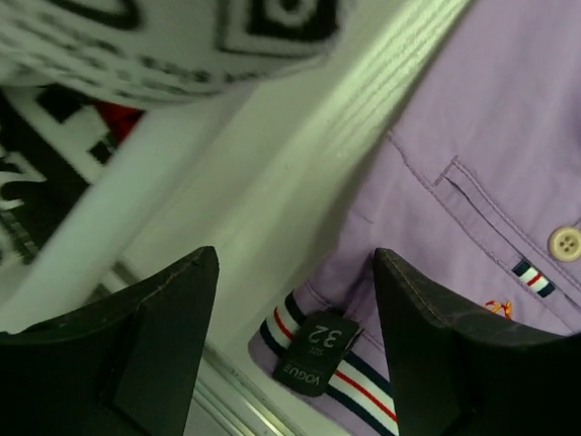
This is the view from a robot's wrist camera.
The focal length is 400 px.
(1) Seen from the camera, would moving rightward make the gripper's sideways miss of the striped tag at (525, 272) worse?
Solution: no
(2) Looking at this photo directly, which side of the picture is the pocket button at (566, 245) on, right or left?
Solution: right
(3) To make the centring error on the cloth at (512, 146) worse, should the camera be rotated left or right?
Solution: left
